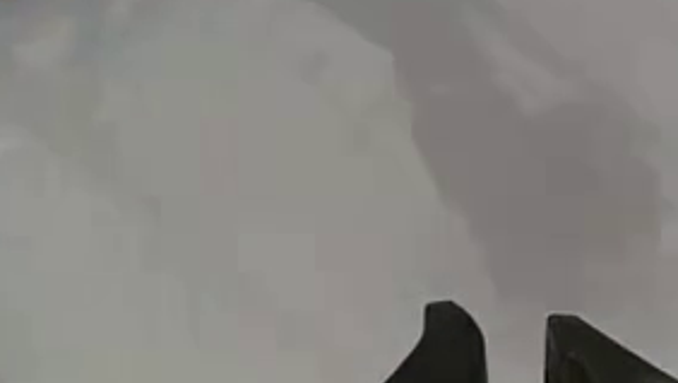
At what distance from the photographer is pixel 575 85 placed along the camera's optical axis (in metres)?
0.238

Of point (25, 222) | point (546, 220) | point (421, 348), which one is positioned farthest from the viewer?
point (25, 222)

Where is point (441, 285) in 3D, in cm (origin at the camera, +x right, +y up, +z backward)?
(3.0, -2.7, -22.0)

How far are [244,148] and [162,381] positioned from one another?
88 millimetres

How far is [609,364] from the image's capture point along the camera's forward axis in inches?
3.28

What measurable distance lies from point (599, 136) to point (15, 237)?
22.4 cm

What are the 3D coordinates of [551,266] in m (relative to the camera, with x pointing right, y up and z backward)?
(0.059, -0.020, -0.208)

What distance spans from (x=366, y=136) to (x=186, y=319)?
8.3 centimetres

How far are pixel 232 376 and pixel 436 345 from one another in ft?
0.504

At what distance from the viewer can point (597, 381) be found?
0.079m

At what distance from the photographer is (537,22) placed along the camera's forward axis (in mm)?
261

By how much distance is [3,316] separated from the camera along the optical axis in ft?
0.966

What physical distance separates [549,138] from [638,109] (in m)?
0.028

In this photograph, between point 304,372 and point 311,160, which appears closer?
point 304,372

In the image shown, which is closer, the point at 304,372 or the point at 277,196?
the point at 304,372

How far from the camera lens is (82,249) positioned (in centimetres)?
29.6

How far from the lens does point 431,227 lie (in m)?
0.233

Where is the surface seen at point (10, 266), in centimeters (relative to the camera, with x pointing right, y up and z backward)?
(-12.2, -2.8, -30.9)

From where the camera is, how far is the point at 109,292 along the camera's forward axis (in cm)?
27.8

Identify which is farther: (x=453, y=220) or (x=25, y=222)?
(x=25, y=222)

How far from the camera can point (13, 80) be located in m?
0.385

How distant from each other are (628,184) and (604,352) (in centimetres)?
13.6

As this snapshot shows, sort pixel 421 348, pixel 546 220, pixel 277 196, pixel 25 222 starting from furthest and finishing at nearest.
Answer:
pixel 25 222, pixel 277 196, pixel 546 220, pixel 421 348
